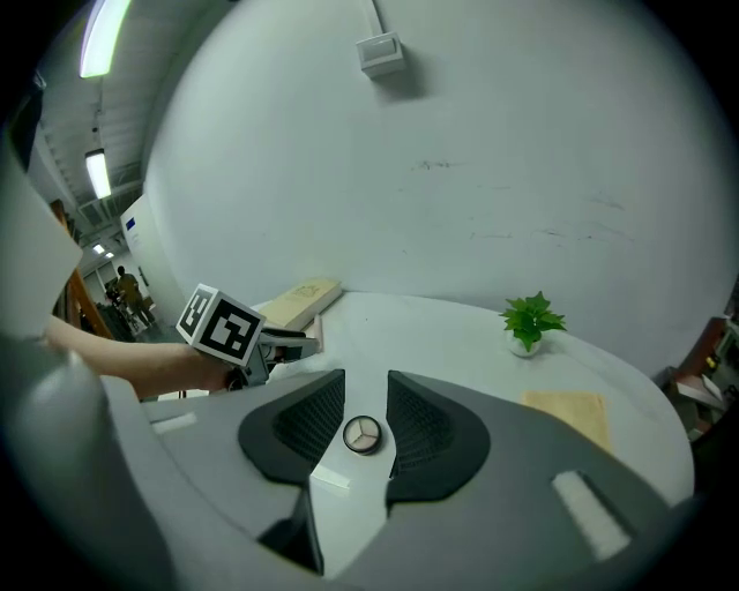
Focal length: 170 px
In this photo, of the round compact located at (361,434) and the surface at (359,230), the more distant one is the surface at (359,230).
The camera depth at the surface at (431,185) is 0.327 meters.
The range from the camera to the surface at (377,188) is 0.370 meters.
The camera depth at the surface at (345,238) is 0.463 meters.
The camera is separated from the surface at (417,167) by 0.318 meters.
The distance from the camera to the surface at (476,150) is 0.259 meters.
As the crow flies, the surface at (476,150) to the round compact located at (361,434) is 0.514 meters.
